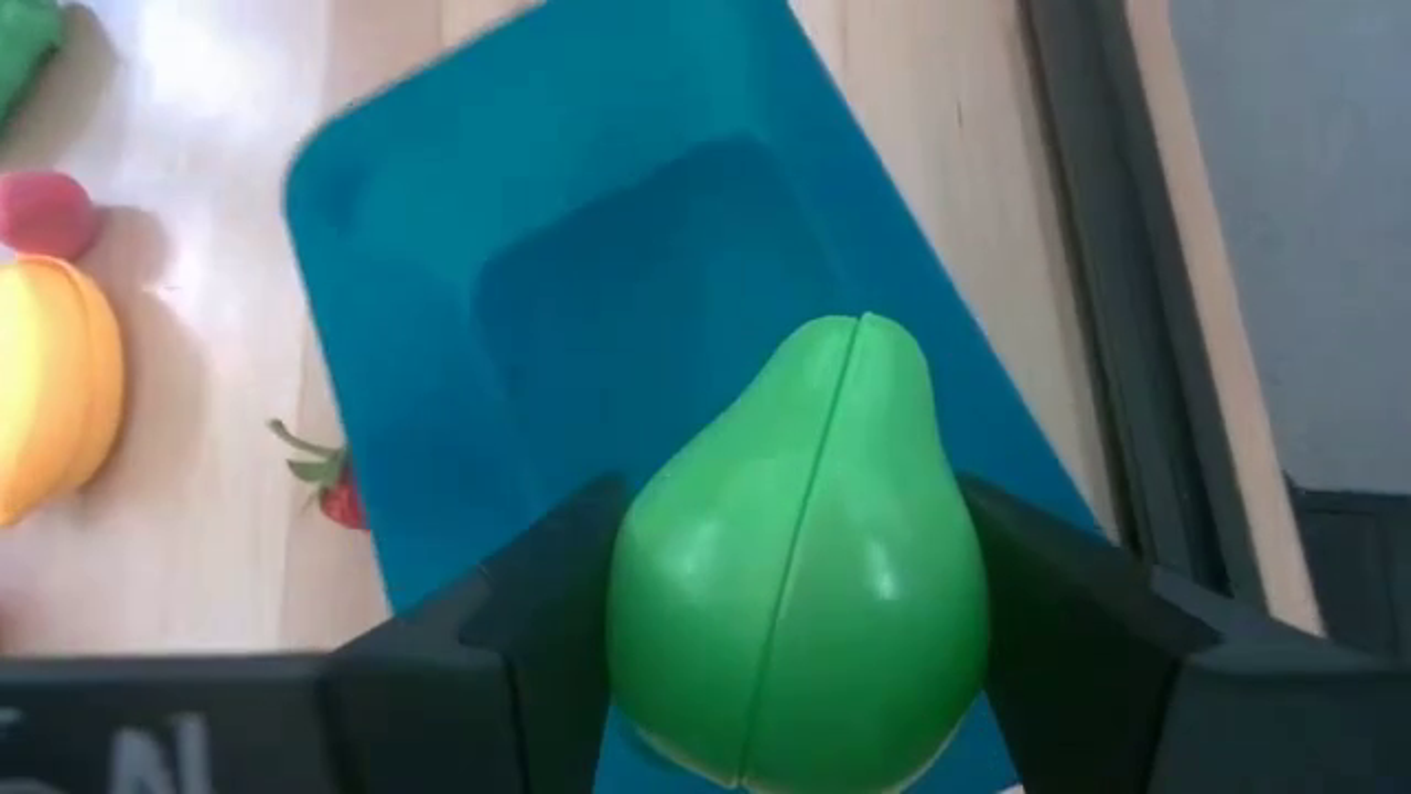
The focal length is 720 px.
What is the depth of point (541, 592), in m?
0.067
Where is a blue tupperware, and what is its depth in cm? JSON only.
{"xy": [589, 210], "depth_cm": 21.4}
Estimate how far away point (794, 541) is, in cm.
7.8
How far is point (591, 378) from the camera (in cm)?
21.0
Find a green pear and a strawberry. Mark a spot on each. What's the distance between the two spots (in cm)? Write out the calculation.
Green pear: pixel (801, 620), depth ~ 7.5 cm
Strawberry: pixel (325, 473), depth ~ 22.1 cm
Difference across the image ~ 12.7 cm
Depth difference = 22.1 - 7.5 = 14.6 cm
Total distance = sqrt(difference across the image**2 + depth difference**2) = sqrt(12.7**2 + 14.6**2) = 19.4 cm
